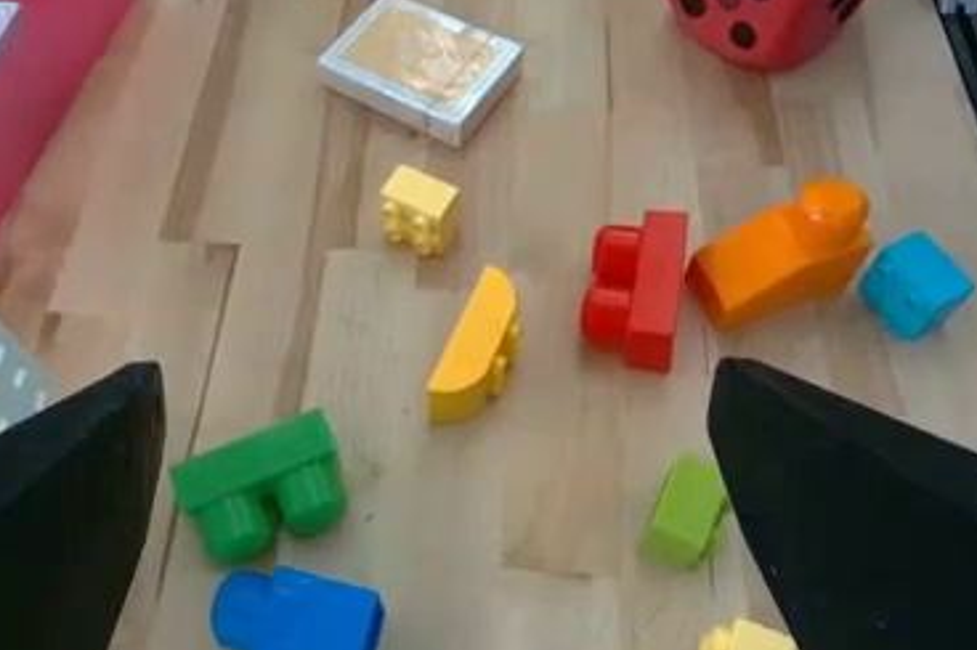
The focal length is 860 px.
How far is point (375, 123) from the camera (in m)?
0.462
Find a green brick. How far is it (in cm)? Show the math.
Position in the image: (261, 478)
Edges: (195, 518), (338, 462)
Apparent size = √((338 − 195)² + (518 − 462)²) = 154 px
Actual size ≈ 5.8 cm
Distance from the camera = focal length × actual size ÷ apparent size = 860 × 5.8 ÷ 154 = 32.4 cm
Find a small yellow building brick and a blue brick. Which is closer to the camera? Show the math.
Small yellow building brick: pixel (420, 200), depth ≈ 39.1 cm
Blue brick: pixel (917, 285), depth ≈ 34.8 cm
Depths: 34.8 < 39.1
Closer to the camera: blue brick
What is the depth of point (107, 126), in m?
0.478
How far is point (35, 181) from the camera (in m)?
0.460
